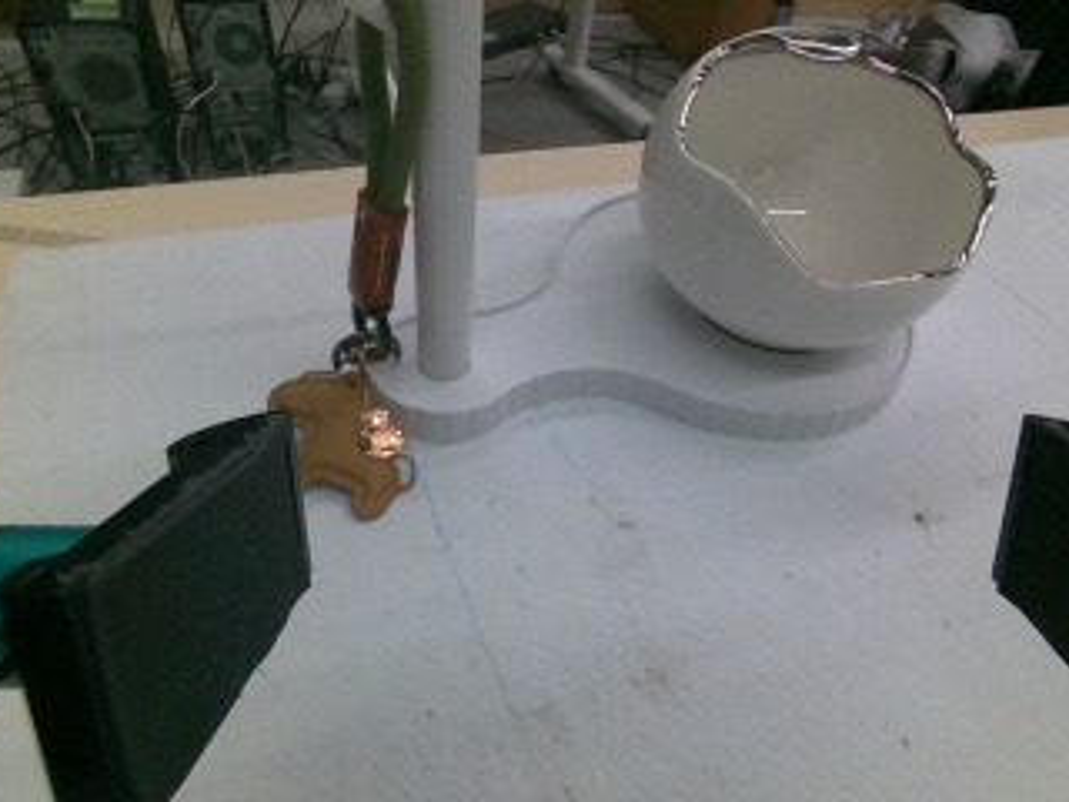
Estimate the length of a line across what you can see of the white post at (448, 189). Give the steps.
Actual span ≈ 1.8 cm
Edges: (415, 188), (475, 191)
Apparent span = sqrt((475 - 415)^2 + (191 - 188)^2) = 60 px
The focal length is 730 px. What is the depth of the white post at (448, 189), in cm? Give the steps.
Distance = focal length * actual span / apparent span = 730 * 1.8 / 60 = 21.9 cm
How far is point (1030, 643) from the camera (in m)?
0.24
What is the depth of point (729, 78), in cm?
28.8
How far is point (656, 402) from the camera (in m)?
0.29
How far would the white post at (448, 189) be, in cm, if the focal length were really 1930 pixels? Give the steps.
Distance = focal length * actual span / apparent span = 1930 * 1.8 / 60 = 57.9 cm
